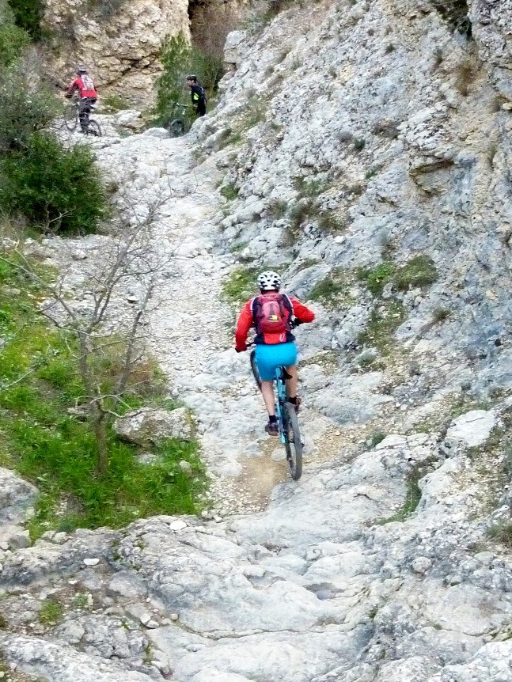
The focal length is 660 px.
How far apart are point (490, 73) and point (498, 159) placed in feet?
3.23

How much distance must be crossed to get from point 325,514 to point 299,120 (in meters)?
8.11

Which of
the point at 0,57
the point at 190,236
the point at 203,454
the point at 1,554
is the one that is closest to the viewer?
the point at 1,554

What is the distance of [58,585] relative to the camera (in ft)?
15.5

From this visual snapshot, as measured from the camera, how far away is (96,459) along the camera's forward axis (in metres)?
6.12

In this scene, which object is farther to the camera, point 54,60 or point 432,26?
point 54,60

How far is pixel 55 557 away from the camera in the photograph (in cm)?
491

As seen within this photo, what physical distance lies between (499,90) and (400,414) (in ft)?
11.5

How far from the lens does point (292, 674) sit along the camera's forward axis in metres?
3.96

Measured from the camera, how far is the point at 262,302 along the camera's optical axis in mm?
5781

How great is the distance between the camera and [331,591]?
15.1 feet

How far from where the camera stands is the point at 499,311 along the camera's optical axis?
615 centimetres

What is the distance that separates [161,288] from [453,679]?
7.24 meters

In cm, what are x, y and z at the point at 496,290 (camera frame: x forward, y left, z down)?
(632, -230, -48)

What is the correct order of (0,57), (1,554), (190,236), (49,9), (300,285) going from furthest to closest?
1. (49,9)
2. (0,57)
3. (190,236)
4. (300,285)
5. (1,554)

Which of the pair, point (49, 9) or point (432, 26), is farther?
point (49, 9)

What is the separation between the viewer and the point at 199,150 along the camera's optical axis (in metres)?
14.1

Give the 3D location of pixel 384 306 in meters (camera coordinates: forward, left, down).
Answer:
(7.50, -1.45, -0.39)

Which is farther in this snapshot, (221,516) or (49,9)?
(49,9)

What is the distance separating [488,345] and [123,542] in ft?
11.9

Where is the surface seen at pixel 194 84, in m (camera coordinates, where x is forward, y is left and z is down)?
(16.53, 1.52, -6.32)

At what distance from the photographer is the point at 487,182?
691cm

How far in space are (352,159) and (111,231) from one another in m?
4.13
